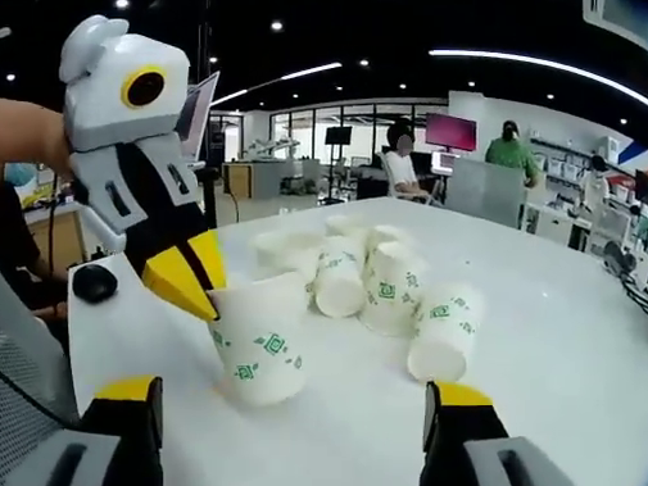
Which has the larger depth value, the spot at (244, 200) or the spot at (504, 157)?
the spot at (244, 200)
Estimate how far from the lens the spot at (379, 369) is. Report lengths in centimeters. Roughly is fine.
22 cm
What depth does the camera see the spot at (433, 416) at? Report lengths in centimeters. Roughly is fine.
9 cm
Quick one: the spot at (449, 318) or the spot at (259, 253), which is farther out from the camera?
the spot at (259, 253)
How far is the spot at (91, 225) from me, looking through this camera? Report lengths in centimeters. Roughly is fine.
10 cm
